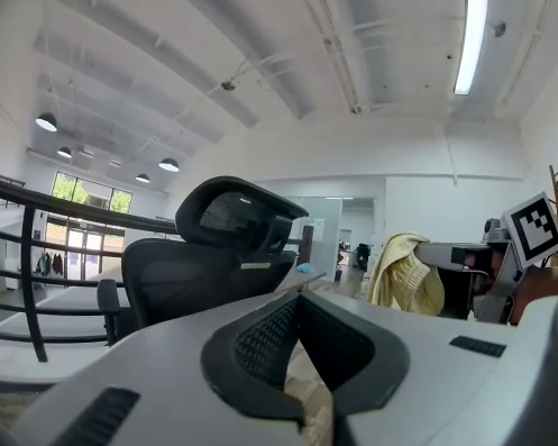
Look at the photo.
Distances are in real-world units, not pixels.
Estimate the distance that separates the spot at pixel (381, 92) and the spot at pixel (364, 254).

3.20 m.

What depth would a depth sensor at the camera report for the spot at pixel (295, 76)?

2.18 m.

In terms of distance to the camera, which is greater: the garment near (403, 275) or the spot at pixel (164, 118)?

The spot at pixel (164, 118).

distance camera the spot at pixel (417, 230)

1.91 m.

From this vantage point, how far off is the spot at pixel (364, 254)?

3.48 m.

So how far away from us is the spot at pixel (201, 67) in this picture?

2.14 m.

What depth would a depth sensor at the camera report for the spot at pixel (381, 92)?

1.94 m.

